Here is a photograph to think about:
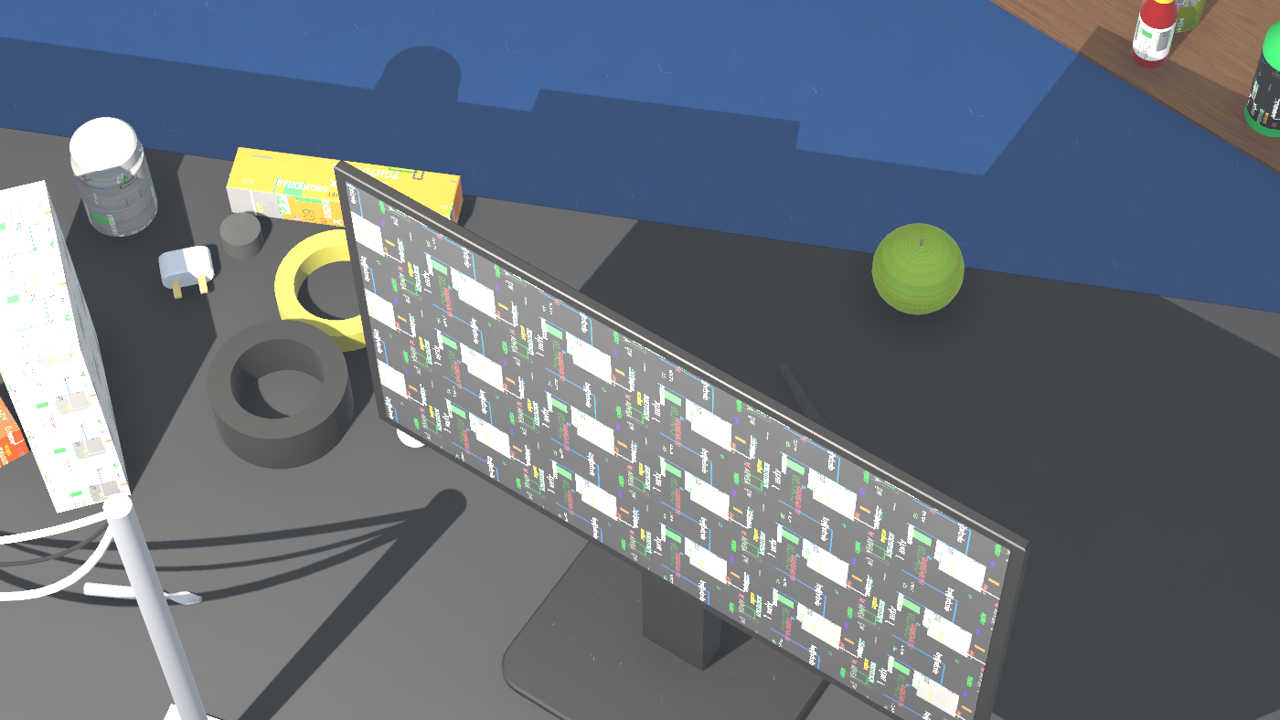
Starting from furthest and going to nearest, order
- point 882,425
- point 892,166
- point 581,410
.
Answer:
1. point 892,166
2. point 882,425
3. point 581,410

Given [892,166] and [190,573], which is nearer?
[190,573]

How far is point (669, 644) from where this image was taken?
6.774 feet

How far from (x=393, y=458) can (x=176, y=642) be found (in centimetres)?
36.9

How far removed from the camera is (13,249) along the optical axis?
2029 millimetres

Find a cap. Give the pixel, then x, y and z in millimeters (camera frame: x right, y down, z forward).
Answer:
(241, 236), at (-336, -105, 2275)

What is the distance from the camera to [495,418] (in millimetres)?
1916

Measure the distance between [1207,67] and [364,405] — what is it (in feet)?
4.890

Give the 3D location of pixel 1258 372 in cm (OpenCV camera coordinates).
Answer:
(50.9, 1.0, 221.6)

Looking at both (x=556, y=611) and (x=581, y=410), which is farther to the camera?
(x=556, y=611)

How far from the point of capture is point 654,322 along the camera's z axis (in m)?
2.249

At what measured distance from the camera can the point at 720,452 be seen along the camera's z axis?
68.84 inches

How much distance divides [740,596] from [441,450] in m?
0.269

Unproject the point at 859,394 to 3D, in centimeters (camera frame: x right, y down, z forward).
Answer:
(18.0, 2.8, 220.9)

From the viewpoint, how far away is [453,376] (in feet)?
6.249

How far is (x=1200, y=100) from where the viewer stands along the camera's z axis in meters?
3.283

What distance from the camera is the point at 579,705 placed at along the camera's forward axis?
6.733 feet

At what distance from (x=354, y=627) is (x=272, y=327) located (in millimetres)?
264
